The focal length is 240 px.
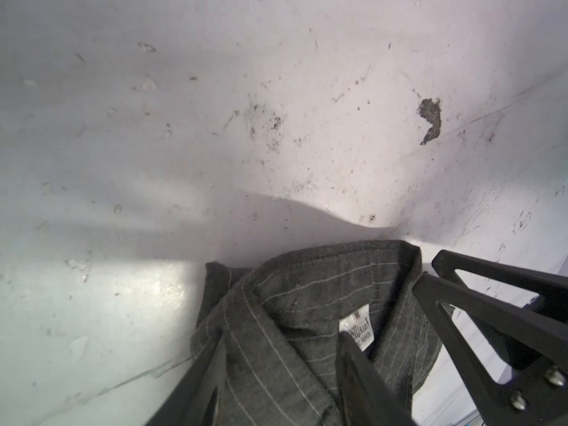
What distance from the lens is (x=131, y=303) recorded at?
0.355 ft

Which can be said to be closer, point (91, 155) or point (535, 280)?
point (91, 155)

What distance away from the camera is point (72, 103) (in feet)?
0.255

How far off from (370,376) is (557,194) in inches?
17.51

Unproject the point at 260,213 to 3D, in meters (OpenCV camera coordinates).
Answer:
(-0.012, 0.000, 0.123)

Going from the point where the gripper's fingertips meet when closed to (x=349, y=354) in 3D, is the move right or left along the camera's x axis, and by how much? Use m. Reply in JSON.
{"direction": "right", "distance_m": 0.022}

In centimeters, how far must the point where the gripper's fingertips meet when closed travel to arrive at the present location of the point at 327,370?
4.9

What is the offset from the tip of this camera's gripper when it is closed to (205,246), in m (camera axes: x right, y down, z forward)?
(-0.037, -0.035, 0.021)

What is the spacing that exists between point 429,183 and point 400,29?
0.102 meters

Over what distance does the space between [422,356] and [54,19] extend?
270 millimetres

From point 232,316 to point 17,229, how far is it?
0.080 meters

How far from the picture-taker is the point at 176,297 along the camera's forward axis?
117mm

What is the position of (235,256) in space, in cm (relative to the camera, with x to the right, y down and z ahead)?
(-2.5, 2.1, 12.5)

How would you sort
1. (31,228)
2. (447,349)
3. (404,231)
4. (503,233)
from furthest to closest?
1. (503,233)
2. (404,231)
3. (447,349)
4. (31,228)

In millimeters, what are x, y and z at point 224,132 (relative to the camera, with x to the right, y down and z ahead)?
(-25, -32, 102)

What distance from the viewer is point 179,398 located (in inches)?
2.49

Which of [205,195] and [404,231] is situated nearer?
[205,195]

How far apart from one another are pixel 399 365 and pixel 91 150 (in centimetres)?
20.8

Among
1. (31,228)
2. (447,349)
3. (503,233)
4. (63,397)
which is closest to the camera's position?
(31,228)

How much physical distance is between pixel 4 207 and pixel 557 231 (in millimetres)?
619

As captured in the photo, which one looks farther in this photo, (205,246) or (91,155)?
(205,246)

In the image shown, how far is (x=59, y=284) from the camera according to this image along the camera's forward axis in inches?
3.65

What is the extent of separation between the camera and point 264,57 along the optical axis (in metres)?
0.100

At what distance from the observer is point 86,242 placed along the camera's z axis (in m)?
0.092

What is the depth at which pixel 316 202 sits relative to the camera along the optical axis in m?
0.138

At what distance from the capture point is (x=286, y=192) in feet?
0.414

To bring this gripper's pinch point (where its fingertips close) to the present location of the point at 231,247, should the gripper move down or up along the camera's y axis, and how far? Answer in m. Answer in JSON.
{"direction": "up", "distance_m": 0.034}
